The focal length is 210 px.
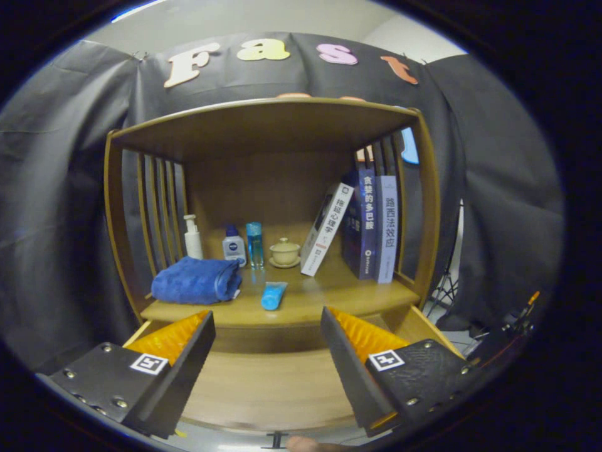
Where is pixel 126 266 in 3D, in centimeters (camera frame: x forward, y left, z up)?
(24.8, 29.2, -7.7)

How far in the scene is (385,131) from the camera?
0.384 metres

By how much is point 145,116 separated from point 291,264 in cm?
87.1

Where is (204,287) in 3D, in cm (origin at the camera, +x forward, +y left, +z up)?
(31.9, 16.9, -12.5)

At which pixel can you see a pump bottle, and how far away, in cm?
[193, 237], 48.7 cm

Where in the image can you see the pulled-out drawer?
(265,390)

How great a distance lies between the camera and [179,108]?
0.567 metres

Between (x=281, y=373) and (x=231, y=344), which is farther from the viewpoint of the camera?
(x=231, y=344)

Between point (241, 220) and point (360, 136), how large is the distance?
0.431 meters

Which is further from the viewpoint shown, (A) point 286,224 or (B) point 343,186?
(A) point 286,224

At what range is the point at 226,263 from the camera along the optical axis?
41.6cm

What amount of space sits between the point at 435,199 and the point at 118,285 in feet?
3.221

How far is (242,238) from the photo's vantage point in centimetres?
60.2

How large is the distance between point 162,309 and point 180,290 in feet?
0.199

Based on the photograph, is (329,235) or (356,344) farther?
(329,235)

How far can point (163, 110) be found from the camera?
556 millimetres

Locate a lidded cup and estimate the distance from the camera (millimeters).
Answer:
(285, 252), 513 millimeters

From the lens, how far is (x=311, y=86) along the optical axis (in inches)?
24.66

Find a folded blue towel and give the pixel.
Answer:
(195, 280)

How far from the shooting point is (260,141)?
1.447ft

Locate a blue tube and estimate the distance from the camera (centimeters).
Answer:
(273, 295), 32.5 centimeters

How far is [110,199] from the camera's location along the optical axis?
22.0 centimetres
